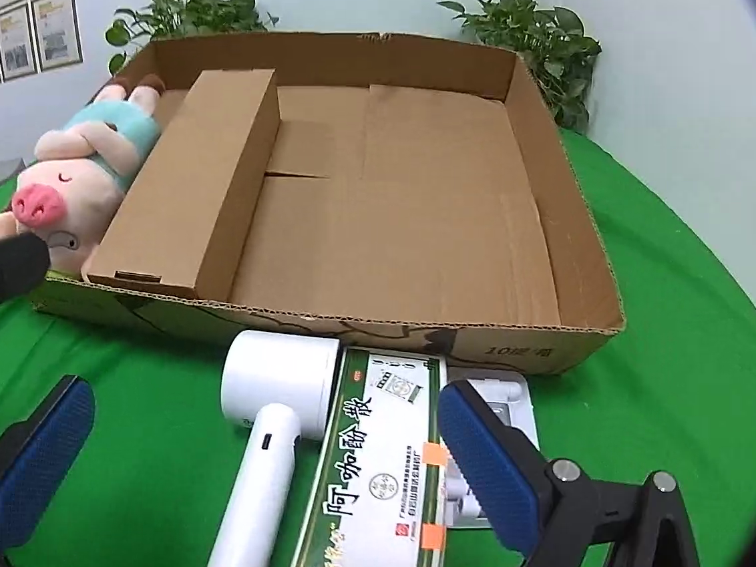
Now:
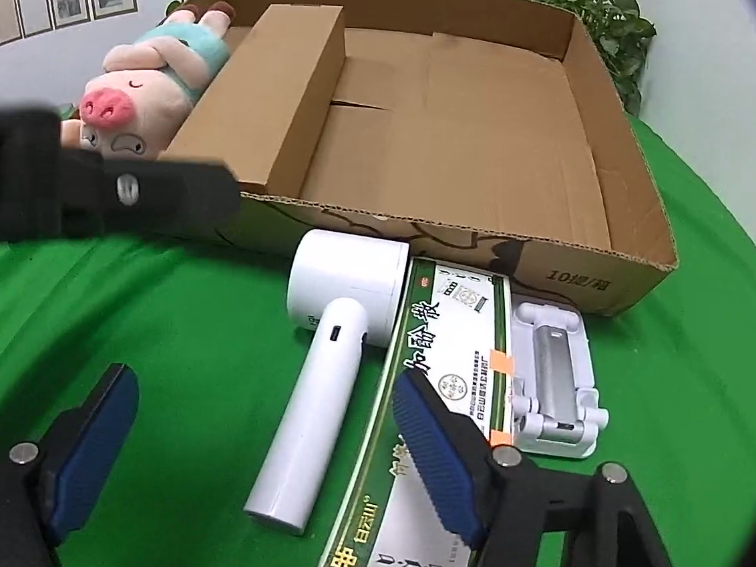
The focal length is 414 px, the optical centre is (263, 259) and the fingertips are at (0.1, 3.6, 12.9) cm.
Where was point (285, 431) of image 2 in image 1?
[227, 530]
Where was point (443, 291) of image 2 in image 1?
[375, 384]
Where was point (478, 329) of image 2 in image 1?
[411, 422]
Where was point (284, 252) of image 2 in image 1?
[220, 343]
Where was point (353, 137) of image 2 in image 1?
[288, 213]
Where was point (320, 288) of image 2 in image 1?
[252, 392]
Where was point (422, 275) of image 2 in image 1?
[355, 368]
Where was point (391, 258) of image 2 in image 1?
[320, 357]
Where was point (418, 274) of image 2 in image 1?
[351, 367]
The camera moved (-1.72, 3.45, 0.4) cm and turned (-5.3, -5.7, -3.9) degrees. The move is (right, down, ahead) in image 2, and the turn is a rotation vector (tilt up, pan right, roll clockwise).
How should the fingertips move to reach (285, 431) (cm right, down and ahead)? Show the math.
In image 1: (227, 530)
Lens distortion: too large to triangulate
Depth ≈ 15.3 cm
Right of the camera ≈ 0.8 cm
Down from the camera ≈ 6.8 cm
From the fingertips = (right, down, depth) − fingertips = (0.8, 6.8, 15.3) − (0.1, 3.6, 12.9) = (0.7, 3.2, 2.4) cm
If I closed now, would that point be between the fingertips? no
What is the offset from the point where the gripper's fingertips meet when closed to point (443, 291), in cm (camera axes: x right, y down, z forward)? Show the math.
In image 1: (375, 384)
Lens distortion: too large to triangulate
Depth ≈ 19.9 cm
Right of the camera ≈ 9.2 cm
Down from the camera ≈ 1.7 cm
From the fingertips = (right, down, depth) − fingertips = (9.2, 1.7, 19.9) − (0.1, 3.6, 12.9) = (9.1, -1.9, 7.0) cm
If I closed now, would that point be between the fingertips? no
